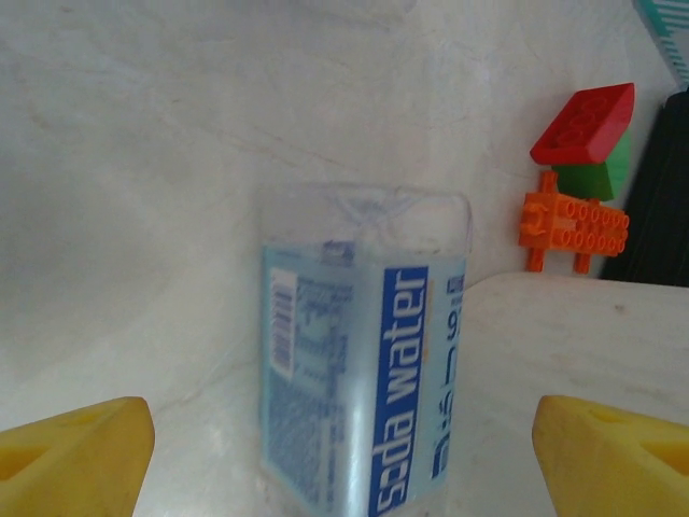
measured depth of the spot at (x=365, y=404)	115 millimetres.
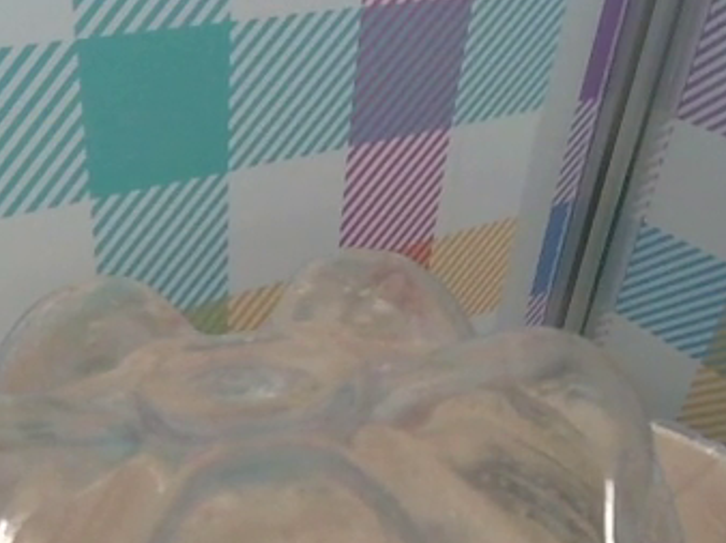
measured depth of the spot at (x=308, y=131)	533 millimetres.
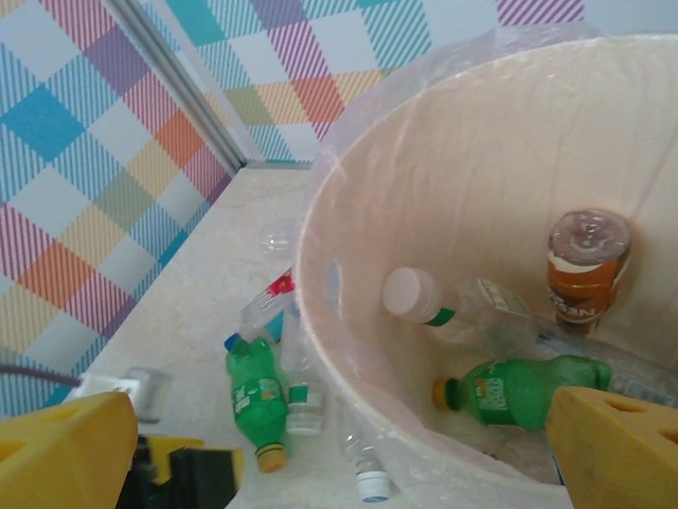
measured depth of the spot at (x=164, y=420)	576 millimetres.
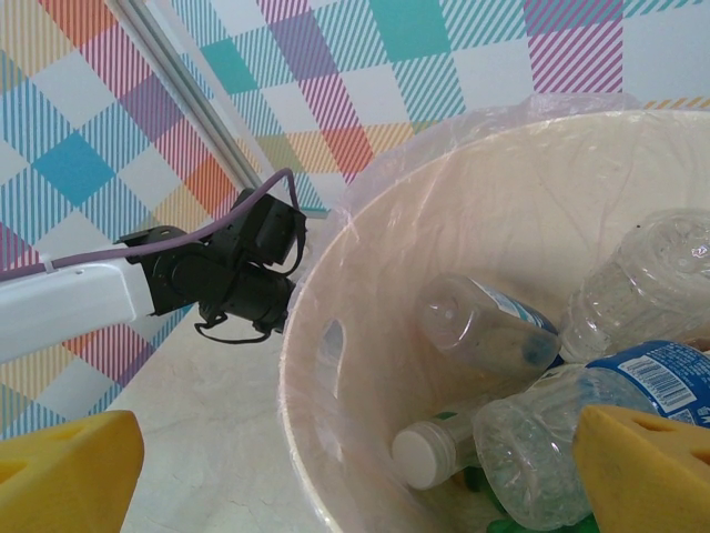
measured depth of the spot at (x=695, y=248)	235 millimetres.
